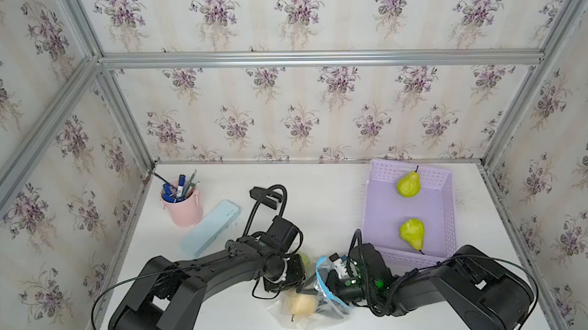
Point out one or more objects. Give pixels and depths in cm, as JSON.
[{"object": "blue pen", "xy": [182, 178], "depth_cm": 101.6}, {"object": "pink pen cup", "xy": [187, 212], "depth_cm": 105.7}]
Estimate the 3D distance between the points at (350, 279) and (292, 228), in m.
0.190
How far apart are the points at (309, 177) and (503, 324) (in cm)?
79.4
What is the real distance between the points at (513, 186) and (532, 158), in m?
0.130
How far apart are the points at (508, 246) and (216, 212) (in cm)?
86.3
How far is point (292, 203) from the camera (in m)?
1.115
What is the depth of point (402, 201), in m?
1.118
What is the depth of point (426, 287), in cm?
61.5
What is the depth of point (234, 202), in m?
1.093
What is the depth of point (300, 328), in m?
0.840
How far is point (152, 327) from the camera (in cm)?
46.8
